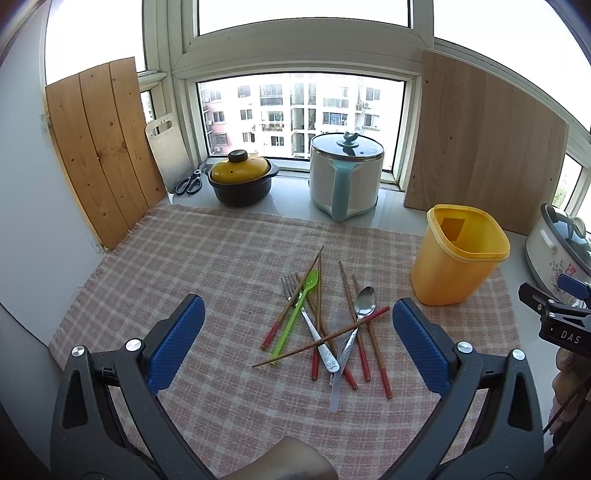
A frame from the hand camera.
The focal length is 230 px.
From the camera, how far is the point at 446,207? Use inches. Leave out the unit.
12.1
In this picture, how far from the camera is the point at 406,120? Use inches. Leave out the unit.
19.6
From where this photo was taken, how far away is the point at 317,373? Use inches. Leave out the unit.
10.3
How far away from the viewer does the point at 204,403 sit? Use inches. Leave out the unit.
8.8
